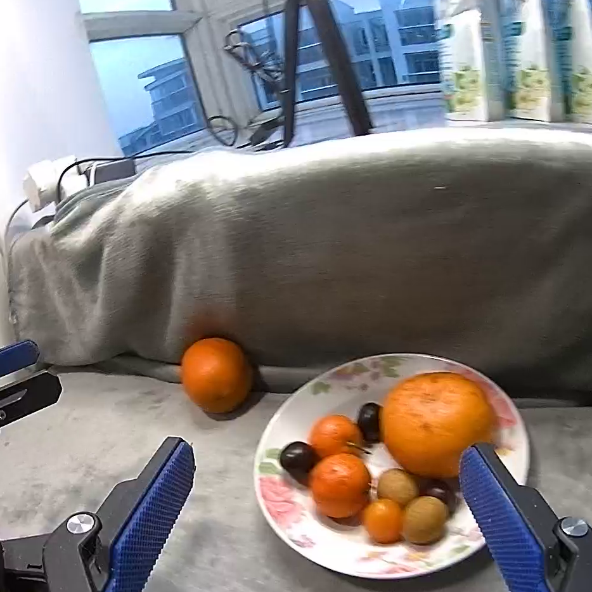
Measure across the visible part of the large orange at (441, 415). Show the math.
True span ≈ 7.0 cm
Edge pixels: (395, 460), (477, 381)
Span in the image = √((477 - 395)² + (460 - 381)²) = 114 px
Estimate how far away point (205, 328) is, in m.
0.343
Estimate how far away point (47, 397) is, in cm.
16.8
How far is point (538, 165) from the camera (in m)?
0.179
